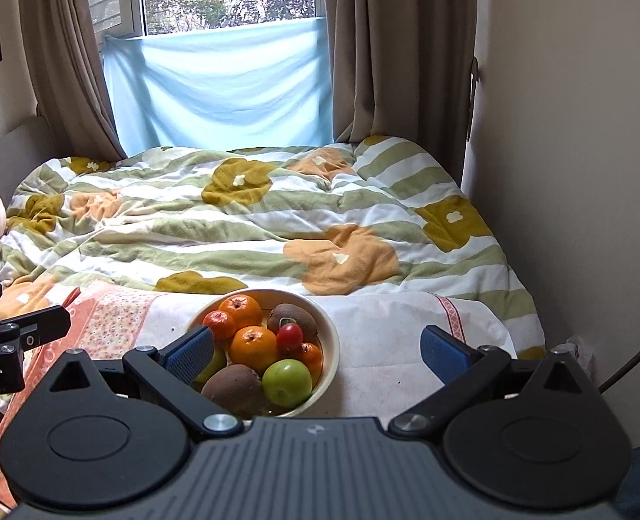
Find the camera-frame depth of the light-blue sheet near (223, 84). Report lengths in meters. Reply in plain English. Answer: Looking through the camera, the light-blue sheet near (223, 84) is about 1.325m away.
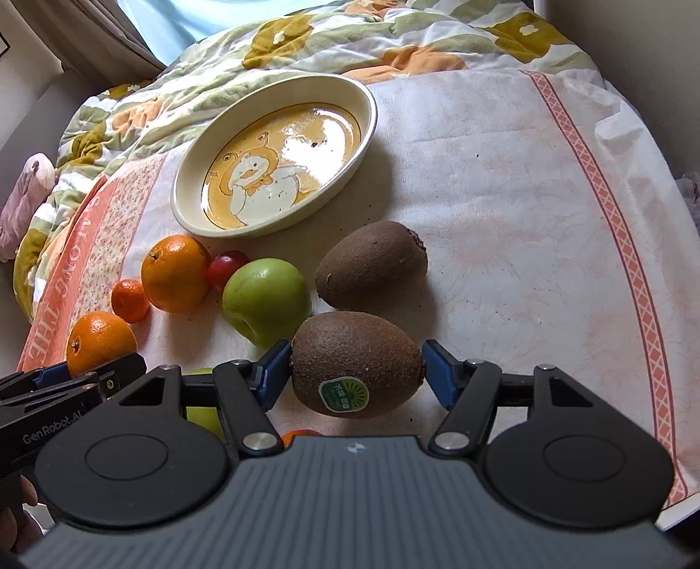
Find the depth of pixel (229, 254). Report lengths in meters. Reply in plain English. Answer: Looking through the camera, pixel (229, 254) is about 0.221m away.
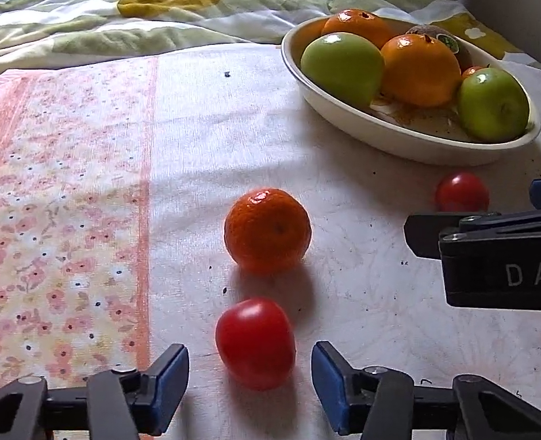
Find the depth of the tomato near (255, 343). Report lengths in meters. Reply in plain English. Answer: Looking through the camera, the tomato near (255, 343) is about 0.151m away.
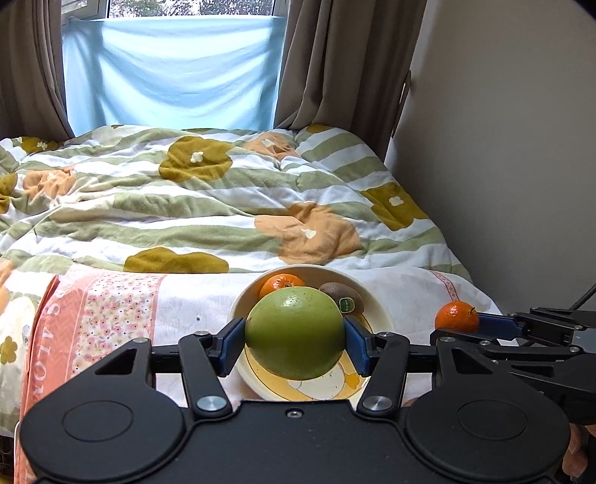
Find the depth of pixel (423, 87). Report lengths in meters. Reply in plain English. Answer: Looking through the camera, pixel (423, 87) is about 1.073m away.
